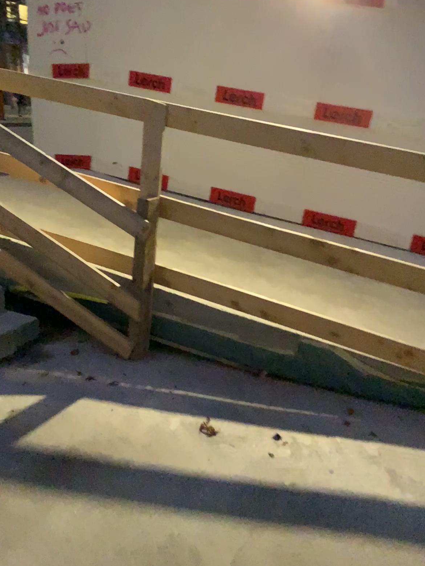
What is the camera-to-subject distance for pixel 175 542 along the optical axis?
2.09 m

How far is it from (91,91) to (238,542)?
8.20ft

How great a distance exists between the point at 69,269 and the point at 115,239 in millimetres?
651

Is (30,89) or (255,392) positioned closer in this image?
(255,392)

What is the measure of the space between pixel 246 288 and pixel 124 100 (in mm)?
1413

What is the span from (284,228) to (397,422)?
1134mm

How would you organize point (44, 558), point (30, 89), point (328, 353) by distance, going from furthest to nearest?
point (30, 89)
point (328, 353)
point (44, 558)

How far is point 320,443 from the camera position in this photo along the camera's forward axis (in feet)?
8.93

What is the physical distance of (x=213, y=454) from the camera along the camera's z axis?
104 inches

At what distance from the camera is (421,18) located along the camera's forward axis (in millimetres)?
4710

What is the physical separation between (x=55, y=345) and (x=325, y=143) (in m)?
2.11

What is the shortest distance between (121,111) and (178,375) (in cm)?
154

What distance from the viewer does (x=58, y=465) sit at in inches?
98.9

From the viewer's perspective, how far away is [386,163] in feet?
9.13

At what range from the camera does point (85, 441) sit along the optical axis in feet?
8.88

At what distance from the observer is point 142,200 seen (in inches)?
132

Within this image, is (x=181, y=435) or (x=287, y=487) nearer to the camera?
(x=287, y=487)

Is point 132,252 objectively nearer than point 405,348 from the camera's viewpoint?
No

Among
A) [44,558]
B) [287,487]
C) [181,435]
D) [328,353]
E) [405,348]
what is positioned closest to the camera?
[44,558]

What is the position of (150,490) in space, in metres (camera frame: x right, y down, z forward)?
(-0.25, 0.85, 2.37)

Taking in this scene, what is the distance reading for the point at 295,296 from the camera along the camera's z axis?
12.3 feet

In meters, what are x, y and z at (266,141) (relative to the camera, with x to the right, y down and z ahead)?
(0.28, -0.74, 3.01)

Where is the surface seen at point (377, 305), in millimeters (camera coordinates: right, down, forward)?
(1066, 140, 3759)
